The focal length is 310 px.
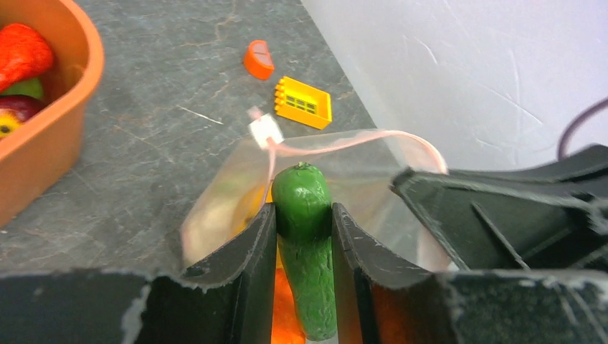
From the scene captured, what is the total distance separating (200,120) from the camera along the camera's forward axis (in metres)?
0.46

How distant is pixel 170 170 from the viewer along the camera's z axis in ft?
1.33

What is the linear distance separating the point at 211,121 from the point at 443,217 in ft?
1.31

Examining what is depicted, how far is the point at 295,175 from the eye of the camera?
0.461 feet

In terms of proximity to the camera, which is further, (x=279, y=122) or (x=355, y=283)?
(x=279, y=122)

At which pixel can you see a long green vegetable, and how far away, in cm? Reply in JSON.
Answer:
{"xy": [310, 276], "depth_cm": 15.9}

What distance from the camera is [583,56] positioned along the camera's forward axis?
1.477ft

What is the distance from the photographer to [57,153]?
266mm

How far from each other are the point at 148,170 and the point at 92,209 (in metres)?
0.08

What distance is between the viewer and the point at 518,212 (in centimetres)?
14.5

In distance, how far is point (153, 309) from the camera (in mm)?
33

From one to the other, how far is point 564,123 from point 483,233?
1.566ft

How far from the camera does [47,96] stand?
315 mm

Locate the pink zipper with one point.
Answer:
[344, 143]

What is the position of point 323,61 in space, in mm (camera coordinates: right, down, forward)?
(33, -248, 687)

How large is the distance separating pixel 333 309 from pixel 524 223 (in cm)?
10.8

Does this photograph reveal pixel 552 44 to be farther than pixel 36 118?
Yes

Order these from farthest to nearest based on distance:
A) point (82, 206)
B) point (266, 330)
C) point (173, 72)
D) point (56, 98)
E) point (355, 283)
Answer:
point (173, 72)
point (82, 206)
point (56, 98)
point (266, 330)
point (355, 283)

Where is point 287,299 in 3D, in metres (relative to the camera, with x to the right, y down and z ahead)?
(-0.013, 0.077, 0.188)
